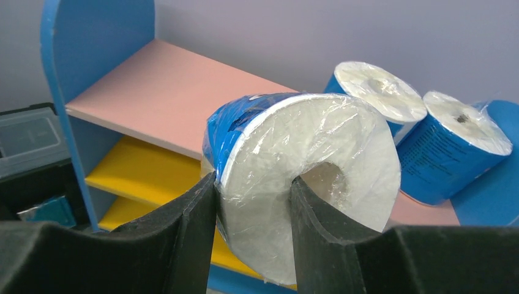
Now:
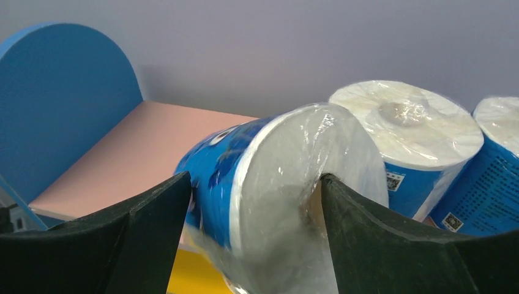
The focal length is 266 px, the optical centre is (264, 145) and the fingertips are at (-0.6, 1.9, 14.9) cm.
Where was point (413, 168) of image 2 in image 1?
[387, 119]
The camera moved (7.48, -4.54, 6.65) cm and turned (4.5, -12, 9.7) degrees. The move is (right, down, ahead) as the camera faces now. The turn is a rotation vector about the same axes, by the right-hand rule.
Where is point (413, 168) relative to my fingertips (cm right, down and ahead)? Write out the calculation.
Same point in image 1: (387, 119)
Lens distortion: small
Corrected for the turn = (387, 119) rotated by (-4.5, 12, -9.7) degrees = (456, 110)
Parallax in y = 110 - 168 = -58 px
Pixels from centre = 110 - 145 = -35 px
Depth = (focal length * move down - pixels from centre * move ahead) / parallax = (266 * (-4.54) - (-35) * 6.65) / (-58) = (-1207.64 - (-232.75)) / (-58) = -974.89 / (-58) = 16.8 cm
Right of the camera = (x - centre x) * depth / focal length = (413 - 264) * 16.8 / 266 = 9.4 cm
Down from the camera = (y - centre y) * depth / focal length = (168 - 145) * 16.8 / 266 = 1.5 cm
From the fingertips = (right, down, depth) - fingertips = (9.4, 1.5, 16.8) - (-0.6, 1.9, 14.9) = (10.0, -0.4, 1.9) cm
Would the fingertips close on that exact spot? no
